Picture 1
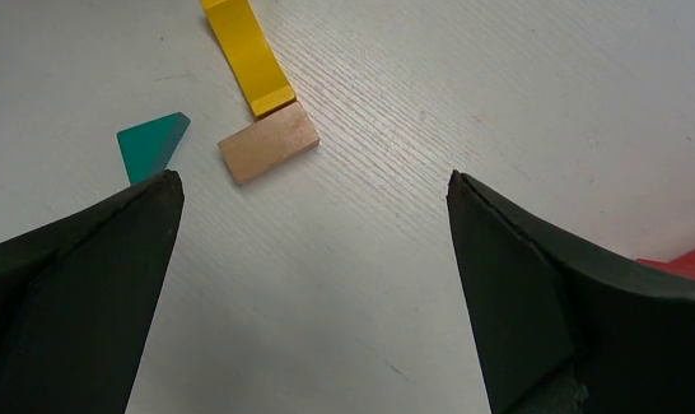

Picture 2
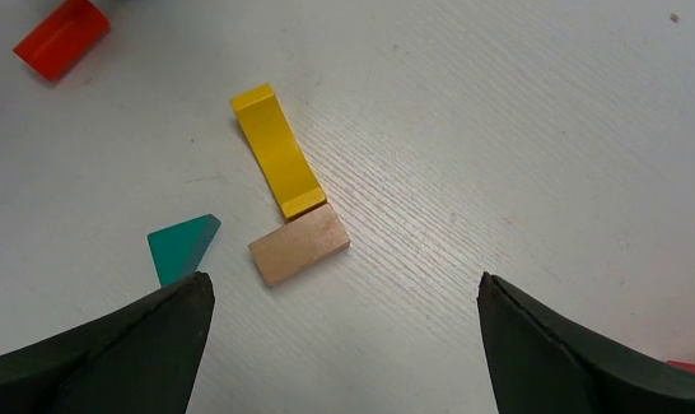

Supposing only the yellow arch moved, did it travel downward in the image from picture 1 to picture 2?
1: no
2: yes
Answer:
2: yes
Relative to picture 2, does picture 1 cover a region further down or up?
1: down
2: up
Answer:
1: down
